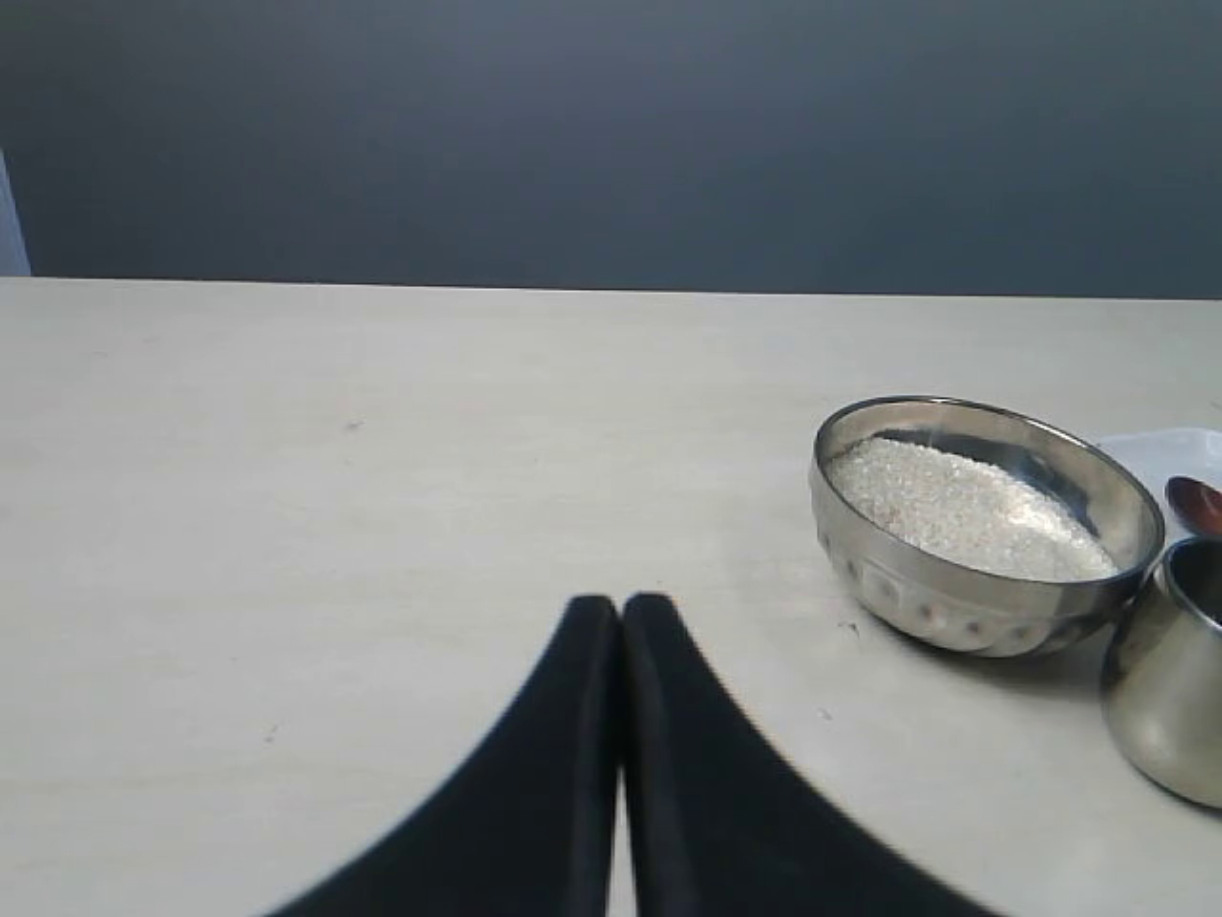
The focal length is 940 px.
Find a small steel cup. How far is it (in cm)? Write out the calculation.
Position in the image: (1173, 667)
Edges: (1161, 558), (1161, 788)
Size in pixels = 788 − 558 = 230 px
True size ≈ 8.4 cm
Distance = focal length × true size / size in pixels = 940 × 8.4 / 230 = 34.3 cm
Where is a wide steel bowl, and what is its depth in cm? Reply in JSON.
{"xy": [984, 522], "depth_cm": 44.6}
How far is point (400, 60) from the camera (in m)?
0.83
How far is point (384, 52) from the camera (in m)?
0.82
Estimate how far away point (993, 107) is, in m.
0.92
